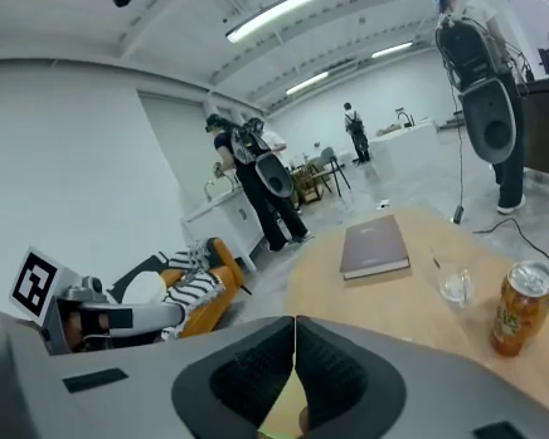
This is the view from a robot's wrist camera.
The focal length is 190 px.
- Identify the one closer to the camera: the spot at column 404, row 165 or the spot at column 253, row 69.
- the spot at column 404, row 165
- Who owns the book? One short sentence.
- I can't tell from the photo who owns it.
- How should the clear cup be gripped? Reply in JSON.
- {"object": "clear cup", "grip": "around the sides", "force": "gentle", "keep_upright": true}
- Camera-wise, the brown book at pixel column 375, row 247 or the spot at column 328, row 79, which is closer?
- the brown book at pixel column 375, row 247
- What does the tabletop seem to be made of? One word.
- Wood
